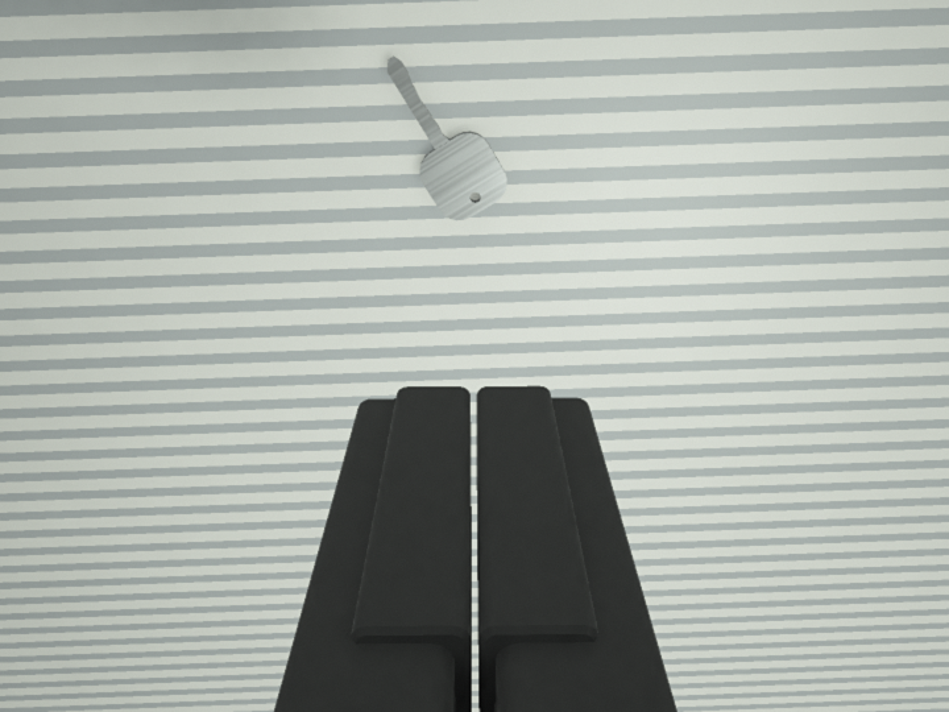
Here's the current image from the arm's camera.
how much distance between gripper fingers and the key at column 452, row 158

Distance is 166 mm.

What's the vertical misalignment between the gripper heading and point column 641, row 34, seen in the wrist cam?

A correction of 48 mm up.

Need the left-right offset of point column 641, row 34 wrt the fingertips.

56 mm to the right to line up with point column 641, row 34.

How far must the fingertips go to be at point column 622, row 330?

About 194 mm straight-line.

